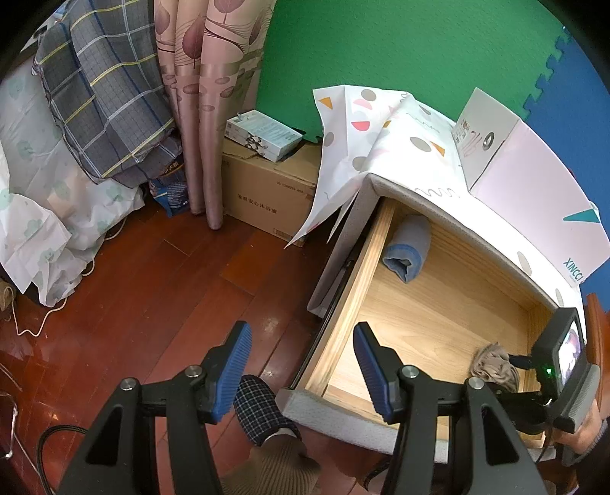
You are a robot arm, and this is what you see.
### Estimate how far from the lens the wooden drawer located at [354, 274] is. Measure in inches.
8.1 in from the camera.

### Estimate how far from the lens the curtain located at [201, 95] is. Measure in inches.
11.0 in from the camera.

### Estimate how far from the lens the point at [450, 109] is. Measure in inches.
13.6 in from the camera.

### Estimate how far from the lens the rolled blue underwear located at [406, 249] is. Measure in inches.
10.2 in from the camera.

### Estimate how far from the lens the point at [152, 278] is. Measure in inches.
20.7 in from the camera.

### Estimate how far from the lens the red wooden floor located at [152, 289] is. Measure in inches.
20.2 in from the camera.

